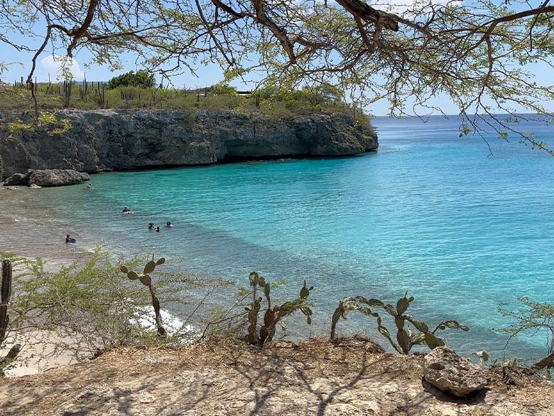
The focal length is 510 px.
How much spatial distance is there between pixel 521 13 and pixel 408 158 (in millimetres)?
43486

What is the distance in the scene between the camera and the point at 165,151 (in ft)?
120

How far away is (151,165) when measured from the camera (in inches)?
1442

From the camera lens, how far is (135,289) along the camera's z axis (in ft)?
26.8

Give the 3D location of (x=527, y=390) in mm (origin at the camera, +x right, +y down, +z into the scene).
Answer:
(1725, 1258, 3421)

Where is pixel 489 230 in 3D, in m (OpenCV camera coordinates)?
(6.95, 0.72, 16.27)

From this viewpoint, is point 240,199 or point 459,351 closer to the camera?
point 459,351

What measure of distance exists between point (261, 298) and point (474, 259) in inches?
374

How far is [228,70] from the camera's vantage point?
5.13 metres

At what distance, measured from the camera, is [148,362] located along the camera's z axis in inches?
167

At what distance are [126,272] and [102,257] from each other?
7.71 m

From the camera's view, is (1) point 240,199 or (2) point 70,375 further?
(1) point 240,199

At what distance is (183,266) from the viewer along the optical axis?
12.3m

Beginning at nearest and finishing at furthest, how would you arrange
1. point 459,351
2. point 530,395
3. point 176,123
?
point 530,395 < point 459,351 < point 176,123

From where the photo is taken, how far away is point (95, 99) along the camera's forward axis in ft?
121

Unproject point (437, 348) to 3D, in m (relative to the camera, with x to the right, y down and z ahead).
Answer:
(1.19, 1.04, 3.71)

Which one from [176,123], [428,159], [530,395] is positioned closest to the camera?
[530,395]

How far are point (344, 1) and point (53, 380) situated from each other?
11.8 ft

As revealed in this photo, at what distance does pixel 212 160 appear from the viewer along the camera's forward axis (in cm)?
3800

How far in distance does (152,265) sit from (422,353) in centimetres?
278

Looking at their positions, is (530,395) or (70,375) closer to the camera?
(530,395)

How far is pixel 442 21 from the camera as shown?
4210mm

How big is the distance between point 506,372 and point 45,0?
5.11 metres
